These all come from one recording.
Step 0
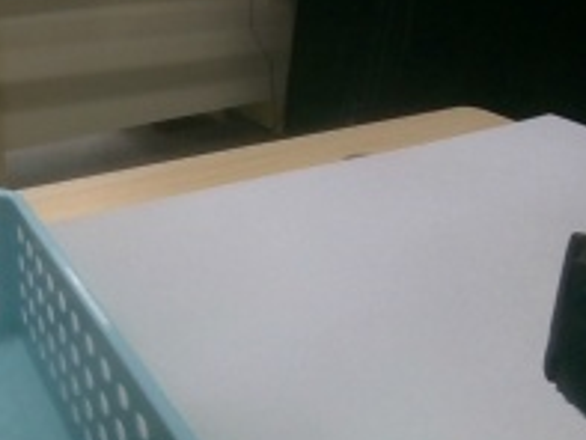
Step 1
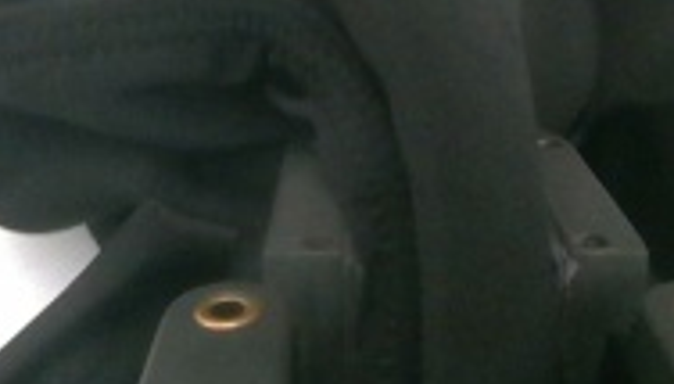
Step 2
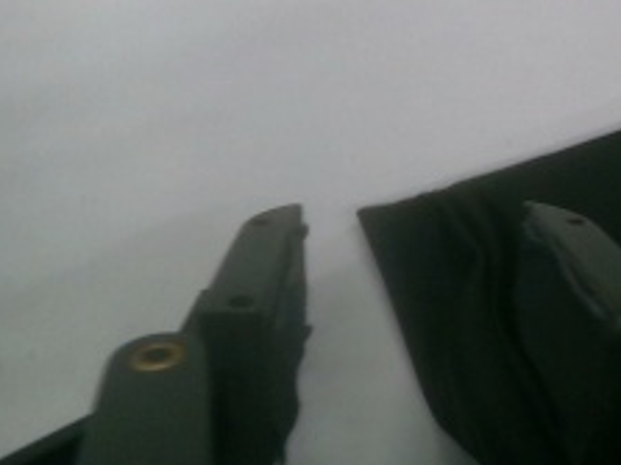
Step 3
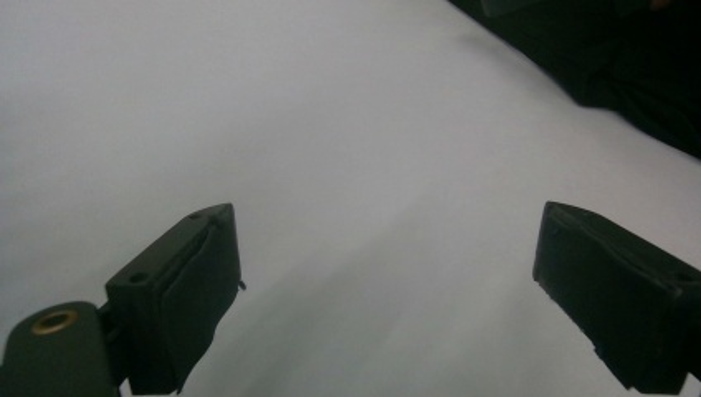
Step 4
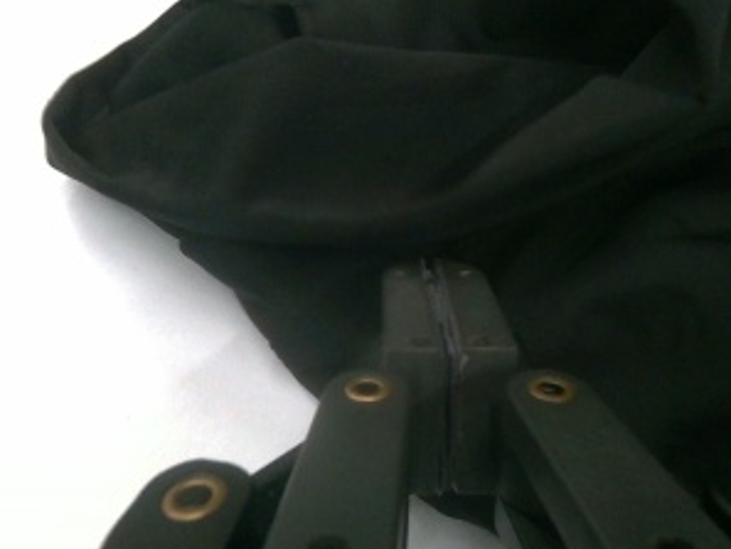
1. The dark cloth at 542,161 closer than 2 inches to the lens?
No.
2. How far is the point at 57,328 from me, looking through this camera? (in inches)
About 4.5 inches.
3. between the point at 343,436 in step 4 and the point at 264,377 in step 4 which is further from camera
The point at 264,377 in step 4.
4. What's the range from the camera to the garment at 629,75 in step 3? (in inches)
About 8.6 inches.
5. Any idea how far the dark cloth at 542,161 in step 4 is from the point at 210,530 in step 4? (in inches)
About 3.6 inches.
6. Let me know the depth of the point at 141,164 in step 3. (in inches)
About 6.0 inches.
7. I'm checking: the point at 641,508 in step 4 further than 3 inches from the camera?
No.
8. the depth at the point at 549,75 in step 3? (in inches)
About 8.8 inches.
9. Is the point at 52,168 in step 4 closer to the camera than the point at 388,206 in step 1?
No.
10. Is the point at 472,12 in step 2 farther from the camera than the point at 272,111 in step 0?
No.
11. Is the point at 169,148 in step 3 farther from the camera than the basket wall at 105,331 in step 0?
No.
